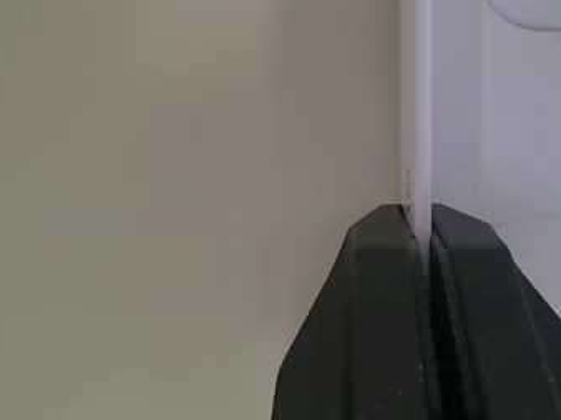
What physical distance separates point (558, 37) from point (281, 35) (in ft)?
0.147

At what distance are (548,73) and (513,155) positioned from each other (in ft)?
0.046

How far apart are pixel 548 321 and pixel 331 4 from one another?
65 millimetres

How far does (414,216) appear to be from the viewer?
8.3 centimetres

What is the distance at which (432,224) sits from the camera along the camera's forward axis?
0.267ft

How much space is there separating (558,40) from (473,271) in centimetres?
4.9

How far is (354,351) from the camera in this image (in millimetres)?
64

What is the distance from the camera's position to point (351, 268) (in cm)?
7.4

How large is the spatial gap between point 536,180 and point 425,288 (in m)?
0.039

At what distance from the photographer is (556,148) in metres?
0.100

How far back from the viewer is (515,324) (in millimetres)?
65

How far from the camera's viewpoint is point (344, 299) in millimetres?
70

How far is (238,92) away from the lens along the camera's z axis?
11.0 cm

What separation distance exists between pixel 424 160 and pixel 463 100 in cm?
1.6

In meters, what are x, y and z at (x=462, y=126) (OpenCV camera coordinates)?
(0.029, -0.013, 0.101)

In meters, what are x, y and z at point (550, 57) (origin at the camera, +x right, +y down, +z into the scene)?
(0.043, -0.024, 0.098)

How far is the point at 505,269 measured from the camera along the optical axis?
0.232ft

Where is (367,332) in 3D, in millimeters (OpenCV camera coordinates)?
(9, 12, 65)
